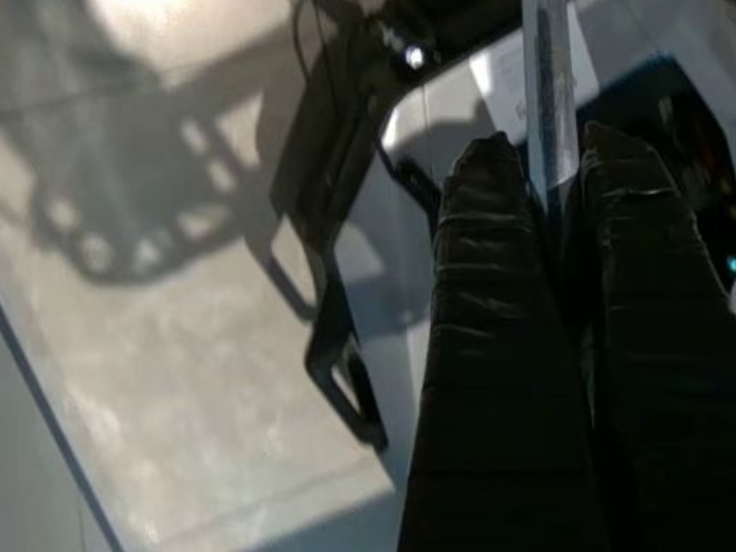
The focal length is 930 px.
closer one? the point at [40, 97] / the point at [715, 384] the point at [715, 384]
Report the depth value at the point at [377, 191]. 76.6 cm
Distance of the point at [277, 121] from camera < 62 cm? no
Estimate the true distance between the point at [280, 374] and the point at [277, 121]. 33.3 cm
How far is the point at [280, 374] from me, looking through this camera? 115.0 cm
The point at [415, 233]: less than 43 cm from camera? no
